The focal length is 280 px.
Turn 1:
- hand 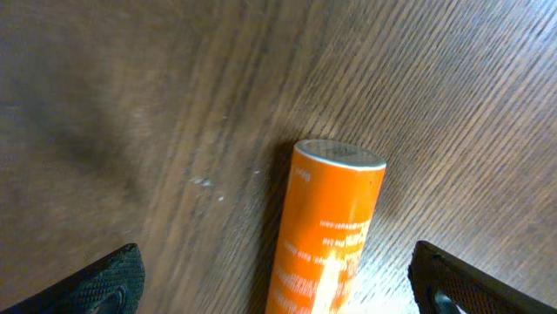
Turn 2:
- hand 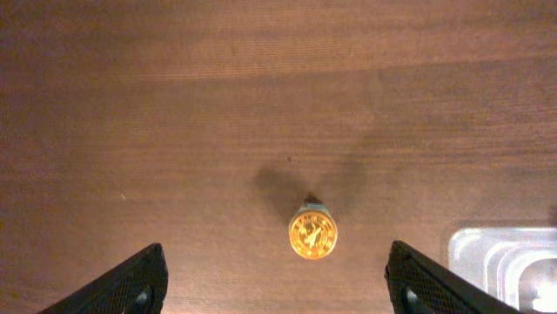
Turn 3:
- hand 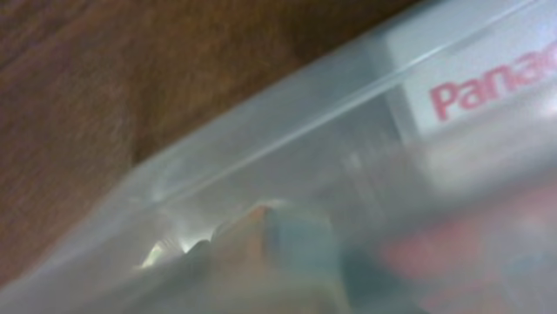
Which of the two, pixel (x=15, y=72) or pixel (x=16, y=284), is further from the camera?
Pixel (x=16, y=284).
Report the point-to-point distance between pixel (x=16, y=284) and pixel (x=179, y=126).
Around 12.0 centimeters.
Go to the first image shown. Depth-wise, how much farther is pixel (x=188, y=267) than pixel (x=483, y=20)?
Roughly 3.4 centimeters farther from the camera.
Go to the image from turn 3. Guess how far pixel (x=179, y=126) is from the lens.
Maybe 11.1 centimeters.
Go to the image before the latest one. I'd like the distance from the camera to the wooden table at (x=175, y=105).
Close to 31.8 centimeters.
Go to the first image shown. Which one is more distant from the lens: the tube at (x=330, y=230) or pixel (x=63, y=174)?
Pixel (x=63, y=174).
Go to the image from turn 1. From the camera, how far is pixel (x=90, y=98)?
Somewhere near 9.8 centimeters.
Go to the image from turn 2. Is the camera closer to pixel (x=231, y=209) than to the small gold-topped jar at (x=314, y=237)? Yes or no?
No.
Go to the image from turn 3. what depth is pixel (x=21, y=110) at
That's 10.8 centimeters.
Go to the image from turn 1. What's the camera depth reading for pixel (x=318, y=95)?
Its depth is about 9.4 centimeters.
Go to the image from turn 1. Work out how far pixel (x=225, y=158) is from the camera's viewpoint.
Around 10.3 centimeters.
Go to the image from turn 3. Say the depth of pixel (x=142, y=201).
Approximately 11.6 centimeters.
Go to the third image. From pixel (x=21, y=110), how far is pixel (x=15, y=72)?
Around 1.4 centimeters.
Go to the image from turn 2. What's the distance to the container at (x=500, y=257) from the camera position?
It's roughly 25.9 centimeters from the lens.
